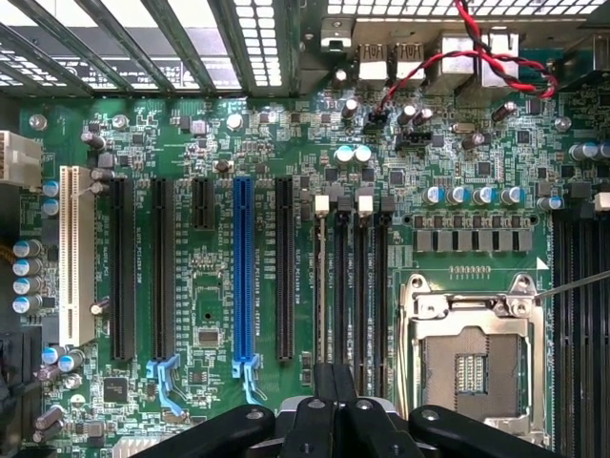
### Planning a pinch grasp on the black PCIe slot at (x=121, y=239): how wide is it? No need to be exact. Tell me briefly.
1cm or so.

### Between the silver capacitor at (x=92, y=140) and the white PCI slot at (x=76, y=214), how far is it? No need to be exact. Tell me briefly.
roughly 4cm

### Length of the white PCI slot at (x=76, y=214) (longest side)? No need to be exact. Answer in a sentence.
I'd say 8cm.

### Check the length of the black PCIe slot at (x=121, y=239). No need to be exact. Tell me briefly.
Around 9cm, longest side.

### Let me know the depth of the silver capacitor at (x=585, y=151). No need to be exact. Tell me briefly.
19cm from the camera.

